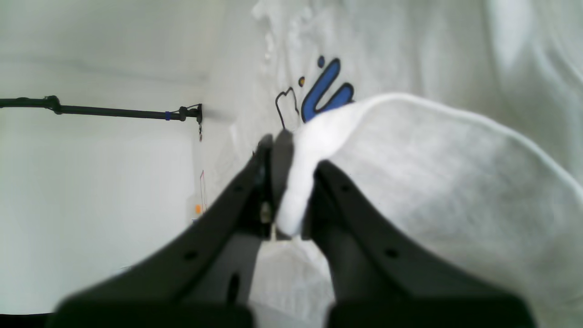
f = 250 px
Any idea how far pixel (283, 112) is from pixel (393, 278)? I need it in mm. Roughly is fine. 306 mm
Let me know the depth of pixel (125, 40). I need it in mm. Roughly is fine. 815 mm
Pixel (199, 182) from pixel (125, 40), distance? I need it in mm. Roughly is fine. 563 mm
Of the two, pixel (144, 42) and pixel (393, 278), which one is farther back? pixel (144, 42)
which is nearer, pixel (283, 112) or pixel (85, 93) pixel (283, 112)
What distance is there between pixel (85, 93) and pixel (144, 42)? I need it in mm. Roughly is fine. 318 mm
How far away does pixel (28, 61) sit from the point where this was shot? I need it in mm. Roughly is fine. 791 mm
